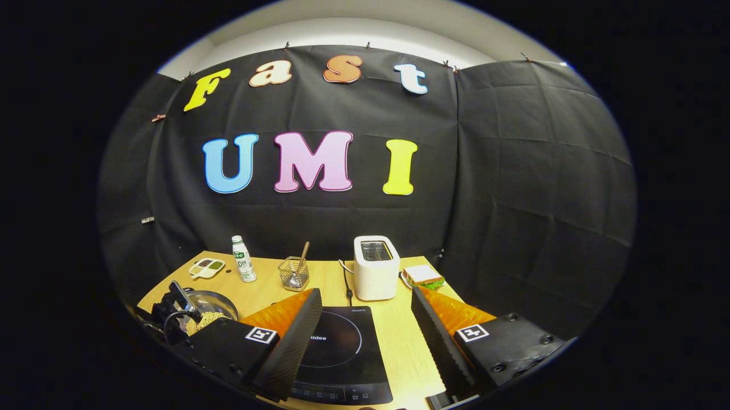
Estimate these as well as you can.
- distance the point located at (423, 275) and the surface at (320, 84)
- ~111.4 cm
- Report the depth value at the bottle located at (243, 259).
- ~53.0 cm
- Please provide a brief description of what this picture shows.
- A fisheye view shows a two-jawed gripper over a wooden table holding kitchen items, with colorful letters mounted on a black curtain behind it.
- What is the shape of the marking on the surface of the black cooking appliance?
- A circle
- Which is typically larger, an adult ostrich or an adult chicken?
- An adult ostrich
